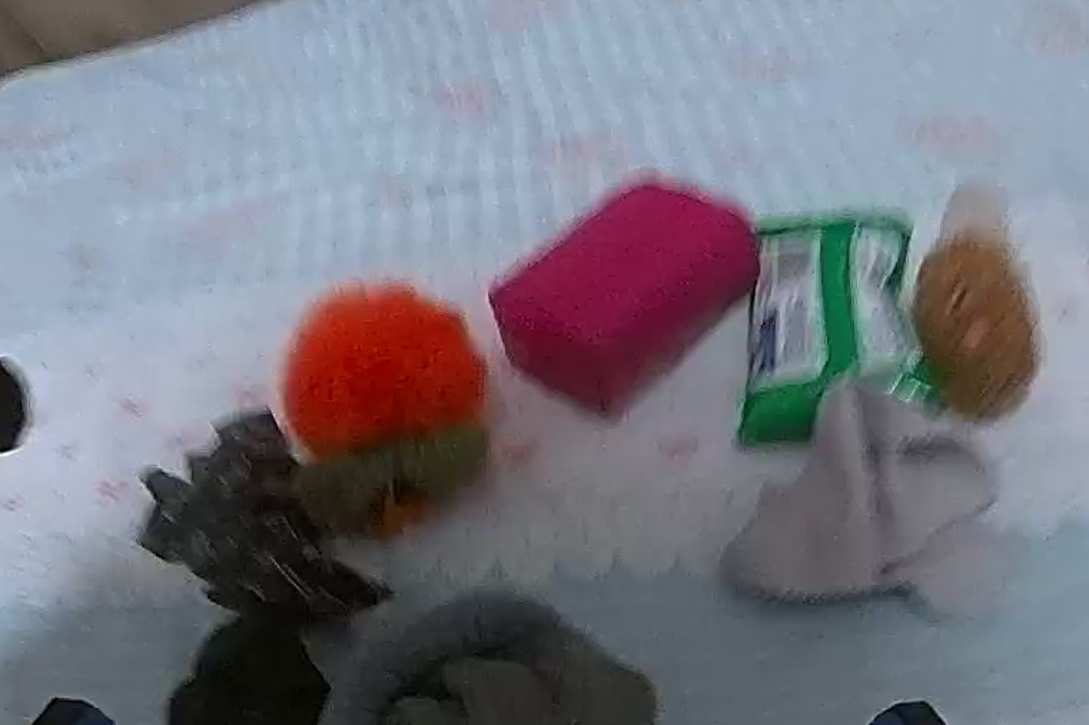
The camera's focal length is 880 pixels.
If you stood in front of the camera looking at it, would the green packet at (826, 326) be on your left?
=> yes
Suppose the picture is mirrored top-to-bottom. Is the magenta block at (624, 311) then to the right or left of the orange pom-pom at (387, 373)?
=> right
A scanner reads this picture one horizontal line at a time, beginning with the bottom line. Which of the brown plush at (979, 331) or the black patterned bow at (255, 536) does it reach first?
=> the black patterned bow
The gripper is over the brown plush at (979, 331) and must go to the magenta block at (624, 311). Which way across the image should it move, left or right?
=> left
